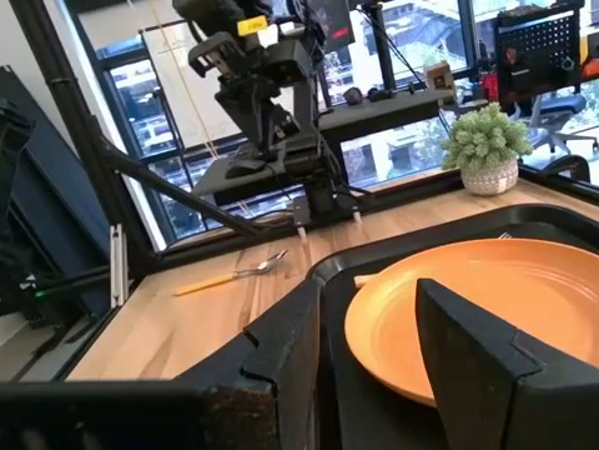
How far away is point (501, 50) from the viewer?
2277mm

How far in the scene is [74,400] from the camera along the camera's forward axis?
0.04m

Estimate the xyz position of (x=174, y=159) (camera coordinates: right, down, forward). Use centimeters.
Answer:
(-101.9, -53.7, 341.6)

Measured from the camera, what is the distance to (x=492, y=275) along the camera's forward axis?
42.7 cm

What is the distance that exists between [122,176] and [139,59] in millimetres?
2906

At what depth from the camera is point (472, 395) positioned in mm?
70

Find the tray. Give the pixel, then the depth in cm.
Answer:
(336, 331), 43.4 cm

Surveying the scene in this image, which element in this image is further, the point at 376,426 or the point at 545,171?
the point at 545,171

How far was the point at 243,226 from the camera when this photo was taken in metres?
0.77

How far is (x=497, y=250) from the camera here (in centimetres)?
44.3

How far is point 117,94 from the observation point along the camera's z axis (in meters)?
3.31

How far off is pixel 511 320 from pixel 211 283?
1.481 ft

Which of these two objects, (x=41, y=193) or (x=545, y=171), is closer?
(x=545, y=171)

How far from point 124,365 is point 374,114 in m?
0.86

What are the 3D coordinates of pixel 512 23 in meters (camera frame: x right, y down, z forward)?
(1.234, -1.171, 2.240)

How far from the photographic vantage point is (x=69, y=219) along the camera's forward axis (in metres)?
2.94

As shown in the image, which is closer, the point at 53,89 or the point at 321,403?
the point at 321,403

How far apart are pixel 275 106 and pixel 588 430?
52.6cm
